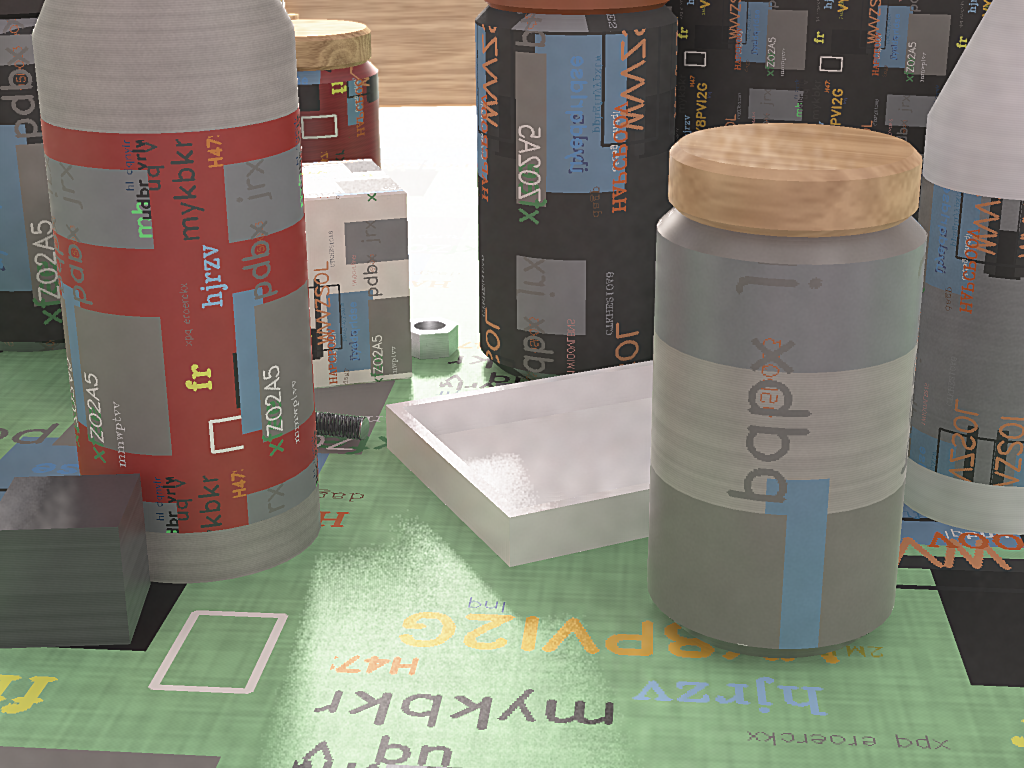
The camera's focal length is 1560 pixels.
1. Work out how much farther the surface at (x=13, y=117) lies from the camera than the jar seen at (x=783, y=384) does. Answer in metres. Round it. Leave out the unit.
0.21
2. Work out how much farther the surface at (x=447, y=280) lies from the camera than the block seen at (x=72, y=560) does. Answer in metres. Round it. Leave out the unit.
0.31
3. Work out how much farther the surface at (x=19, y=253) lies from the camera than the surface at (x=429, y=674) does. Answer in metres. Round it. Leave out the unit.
0.21
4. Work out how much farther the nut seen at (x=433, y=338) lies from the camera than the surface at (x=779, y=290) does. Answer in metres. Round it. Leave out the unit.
0.24
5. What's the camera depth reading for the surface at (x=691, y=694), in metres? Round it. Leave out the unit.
0.37
